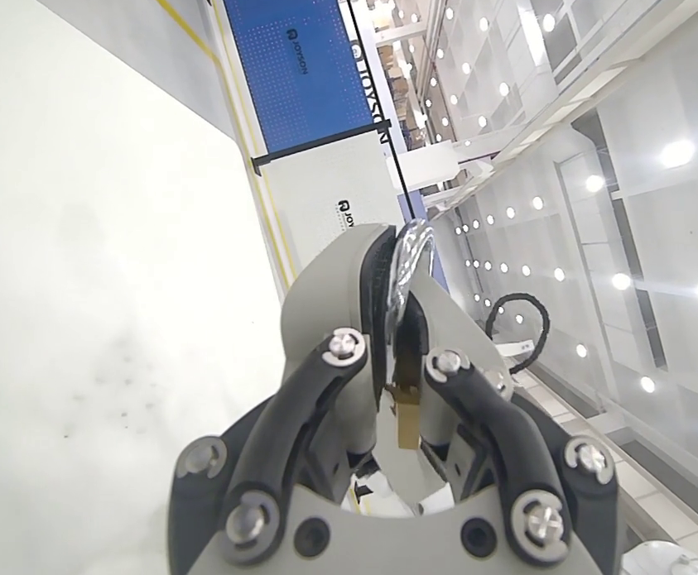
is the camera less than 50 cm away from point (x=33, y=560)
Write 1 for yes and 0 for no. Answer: 1
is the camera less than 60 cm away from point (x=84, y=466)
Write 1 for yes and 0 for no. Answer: 1
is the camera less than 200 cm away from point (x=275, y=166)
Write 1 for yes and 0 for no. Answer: 0
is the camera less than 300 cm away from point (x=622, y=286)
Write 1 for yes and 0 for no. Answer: 0
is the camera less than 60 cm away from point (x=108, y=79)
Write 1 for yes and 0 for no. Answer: 1
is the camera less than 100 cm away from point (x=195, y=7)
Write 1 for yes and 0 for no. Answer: 0
